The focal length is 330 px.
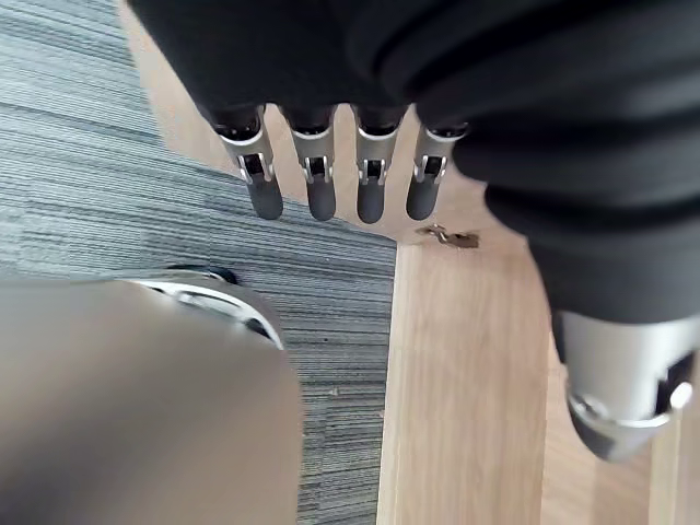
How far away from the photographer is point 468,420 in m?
0.632

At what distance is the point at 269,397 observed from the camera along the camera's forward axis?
142 millimetres

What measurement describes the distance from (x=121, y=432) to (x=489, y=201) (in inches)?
4.68

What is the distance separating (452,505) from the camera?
0.609 m

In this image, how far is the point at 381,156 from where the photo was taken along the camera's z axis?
12.9cm

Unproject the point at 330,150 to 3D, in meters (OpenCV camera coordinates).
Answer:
(-0.012, -0.048, 0.132)

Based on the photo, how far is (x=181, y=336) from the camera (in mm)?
137

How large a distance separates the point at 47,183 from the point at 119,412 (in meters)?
0.554

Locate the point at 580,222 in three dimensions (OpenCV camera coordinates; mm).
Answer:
(33, -7, 50)

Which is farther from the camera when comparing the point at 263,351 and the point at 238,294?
the point at 238,294

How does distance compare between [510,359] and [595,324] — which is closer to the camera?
[595,324]

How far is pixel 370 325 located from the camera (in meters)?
0.650

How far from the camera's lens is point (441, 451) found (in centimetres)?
60.8

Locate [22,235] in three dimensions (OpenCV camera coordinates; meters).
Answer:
(-0.471, -0.050, 0.458)

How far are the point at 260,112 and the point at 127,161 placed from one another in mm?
543

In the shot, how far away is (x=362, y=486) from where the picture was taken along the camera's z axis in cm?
62.3

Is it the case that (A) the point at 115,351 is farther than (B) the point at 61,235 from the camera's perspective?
No

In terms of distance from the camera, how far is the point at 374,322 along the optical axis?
0.655 meters

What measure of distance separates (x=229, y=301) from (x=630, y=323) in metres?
0.172

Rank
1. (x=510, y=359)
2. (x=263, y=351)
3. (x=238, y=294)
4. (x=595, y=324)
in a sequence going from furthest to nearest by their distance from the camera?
(x=510, y=359) > (x=238, y=294) > (x=263, y=351) > (x=595, y=324)

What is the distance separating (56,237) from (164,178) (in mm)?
168

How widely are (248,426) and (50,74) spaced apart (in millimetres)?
645

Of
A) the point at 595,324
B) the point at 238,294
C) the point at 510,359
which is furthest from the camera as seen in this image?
the point at 510,359
